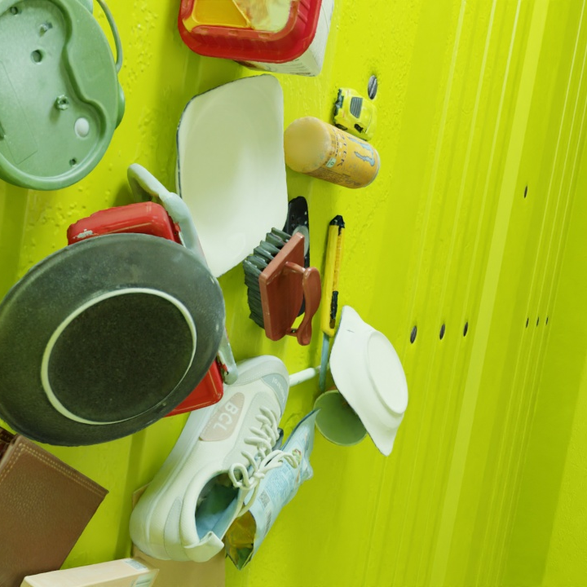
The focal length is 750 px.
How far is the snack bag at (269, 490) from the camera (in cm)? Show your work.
Opposite edges: (317, 412), (230, 560)
Physical size across the line of sight ≈ 19.4 cm
Size in the image = √((317 − 230)² + (560 − 412)²) = 172 px
Distance from the camera = focal length × physical size ÷ size in the image = 750 × 19.4 ÷ 172 = 84.6 cm
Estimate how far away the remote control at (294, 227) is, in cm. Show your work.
Opposite edges: (301, 196), (305, 266)
Physical size across the line of sight ≈ 7.8 cm
Size in the image = √((305 − 301)² + (266 − 196)²) = 70 px
Distance from the camera = focal length × physical size ÷ size in the image = 750 × 7.8 ÷ 70 = 83.6 cm
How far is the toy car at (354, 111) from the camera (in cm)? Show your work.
Opposite edges: (358, 93), (347, 132)
Physical size across the line of sight ≈ 4.9 cm
Size in the image = √((358 − 347)² + (132 − 93)²) = 41 px
Distance from the camera = focal length × physical size ÷ size in the image = 750 × 4.9 ÷ 41 = 89.6 cm
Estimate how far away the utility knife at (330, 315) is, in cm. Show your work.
Opposite edges: (337, 215), (323, 391)
Physical size across the line of sight ≈ 21.7 cm
Size in the image = √((337 − 323)² + (391 − 215)²) = 177 px
Distance from the camera = focal length × physical size ÷ size in the image = 750 × 21.7 ÷ 177 = 91.9 cm
